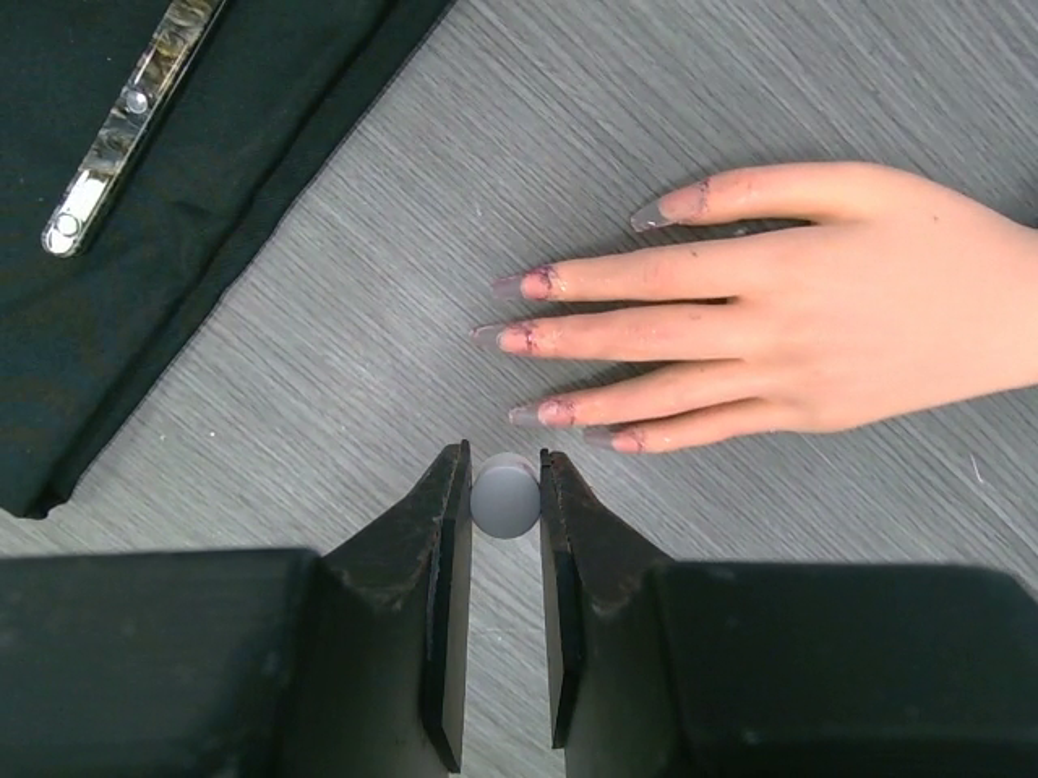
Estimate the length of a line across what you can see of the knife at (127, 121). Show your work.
Actual size ≈ 1.3 cm
Endpoints: (110, 111), (149, 133)
Size in the image = √((149 - 110)² + (133 - 111)²) = 45 px
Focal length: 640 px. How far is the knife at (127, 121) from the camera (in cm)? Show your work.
Depth = focal length × actual size / size in the image = 640 × 1.3 / 45 = 18.5 cm
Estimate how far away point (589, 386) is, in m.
0.23
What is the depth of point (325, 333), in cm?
22.6
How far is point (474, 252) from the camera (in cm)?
22.1
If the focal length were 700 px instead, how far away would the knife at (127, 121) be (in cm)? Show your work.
Depth = focal length × actual size / size in the image = 700 × 1.3 / 45 = 20.2 cm
